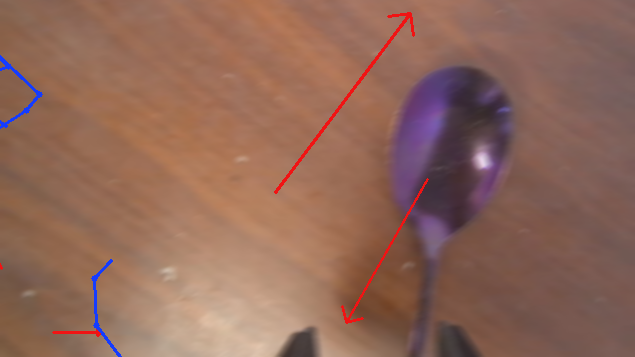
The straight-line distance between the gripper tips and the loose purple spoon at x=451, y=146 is 6.5 centimetres.
